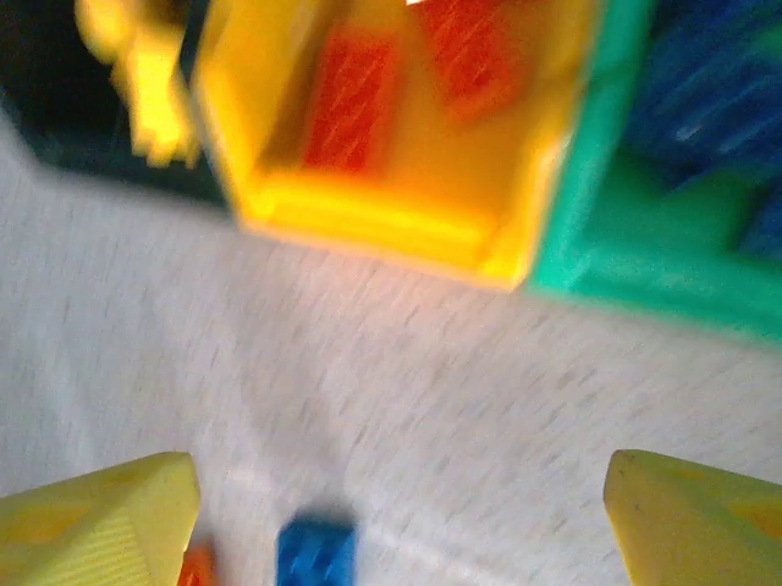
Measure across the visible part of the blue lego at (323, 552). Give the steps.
Physical span ≈ 3.4 cm
Edges: (277, 552), (354, 552)
Span in pixels = 354 - 277 = 77 px
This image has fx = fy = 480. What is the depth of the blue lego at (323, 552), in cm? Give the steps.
Depth = focal length * physical span / span in pixels = 480 * 3.4 / 77 = 21.2 cm
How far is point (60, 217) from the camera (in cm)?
27.1
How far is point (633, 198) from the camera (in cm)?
19.3
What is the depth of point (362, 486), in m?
0.223
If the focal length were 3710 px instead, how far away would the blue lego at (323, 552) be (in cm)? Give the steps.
Depth = focal length * physical span / span in pixels = 3710 * 3.4 / 77 = 163.8 cm
